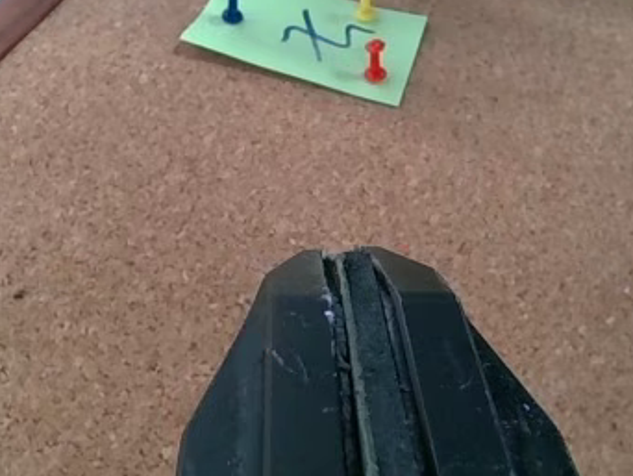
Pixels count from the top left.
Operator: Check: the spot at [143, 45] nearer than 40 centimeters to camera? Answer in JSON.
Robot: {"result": true}
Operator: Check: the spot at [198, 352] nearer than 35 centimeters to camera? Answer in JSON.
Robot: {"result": true}
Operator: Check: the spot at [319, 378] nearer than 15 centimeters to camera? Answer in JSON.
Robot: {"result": true}
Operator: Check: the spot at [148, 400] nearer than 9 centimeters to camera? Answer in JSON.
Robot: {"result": false}
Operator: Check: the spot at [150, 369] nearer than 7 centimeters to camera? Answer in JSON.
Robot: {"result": false}
